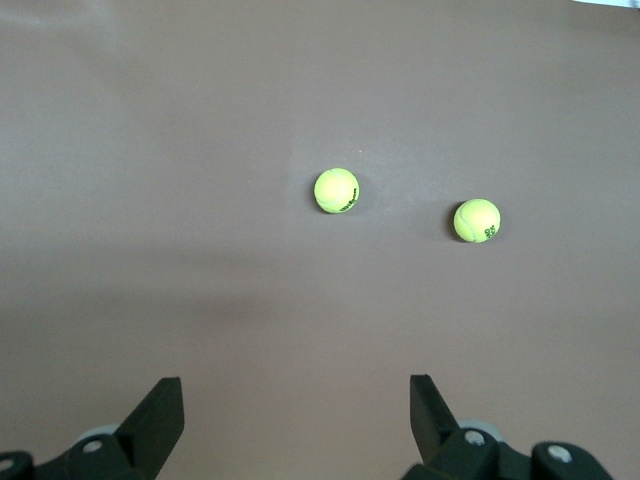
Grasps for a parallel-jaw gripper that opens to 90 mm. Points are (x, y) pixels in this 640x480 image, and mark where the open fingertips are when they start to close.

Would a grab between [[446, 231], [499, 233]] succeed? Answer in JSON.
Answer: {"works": true}

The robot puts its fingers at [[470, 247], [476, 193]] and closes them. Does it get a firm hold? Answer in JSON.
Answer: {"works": true}

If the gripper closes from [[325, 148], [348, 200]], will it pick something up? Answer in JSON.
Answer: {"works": false, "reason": "finger_hits_object"}

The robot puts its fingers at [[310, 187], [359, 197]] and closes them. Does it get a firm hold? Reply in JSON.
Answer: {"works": true}

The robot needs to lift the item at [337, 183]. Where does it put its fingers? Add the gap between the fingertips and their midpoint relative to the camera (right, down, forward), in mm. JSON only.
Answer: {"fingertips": [[323, 165], [347, 216]], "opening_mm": 87, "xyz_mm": [20, -78, 598]}

